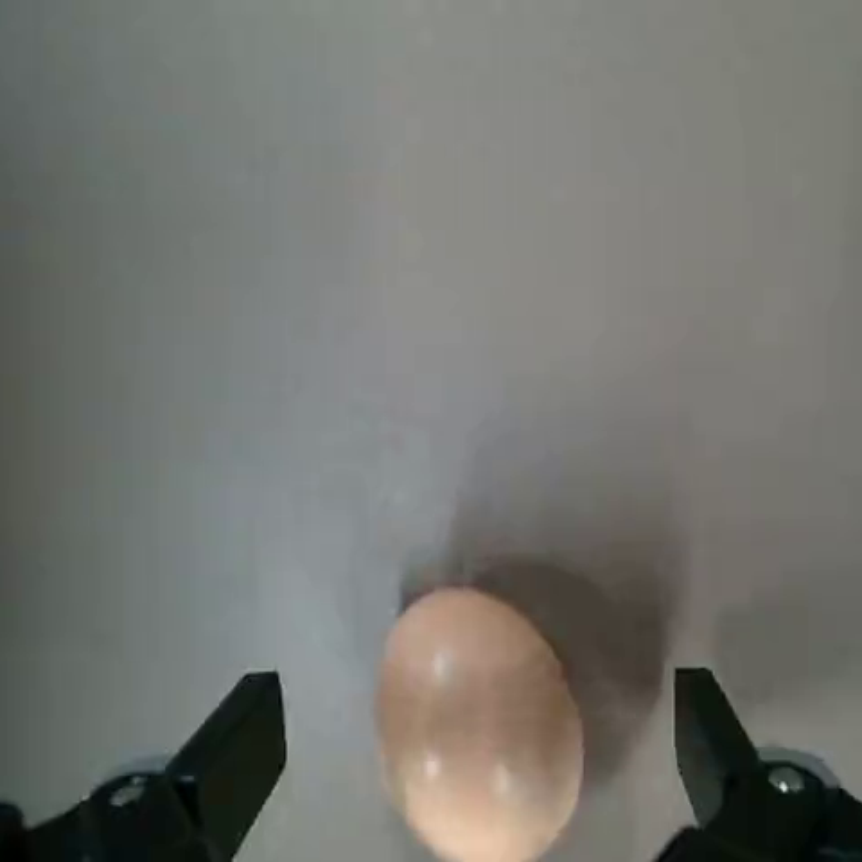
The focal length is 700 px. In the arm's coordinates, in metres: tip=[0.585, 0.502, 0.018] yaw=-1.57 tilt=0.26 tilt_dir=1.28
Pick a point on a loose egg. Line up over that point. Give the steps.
Loose egg: at (482, 722)
Where the gripper would land: (484, 677)
Error right in the image ≈ 0.006 m
Error up in the image ≈ 0.000 m
Image right, in the arm's axes = (cos(yaw), sin(yaw)) = (cos(-1.57), sin(-1.57)) = (0.001, -1.000)
Image up, in the arm's axes = (-sin(yaw), cos(yaw)) = (1.000, 0.001)
Move = error right × image right + error up × image up = 0.006 × (0.001, -1.000) + 0.000 × (1.000, 0.001) = (0.000, -0.006) m
New position = tip + move = (0.585, 0.502) + (0.000, -0.006) = (0.585, 0.496) m
Distance to move = √(0.000² + (-0.006)²) = 0.006 m
Lined up before moving (within 0.02 m)? 0.006 < 0.02, so yes
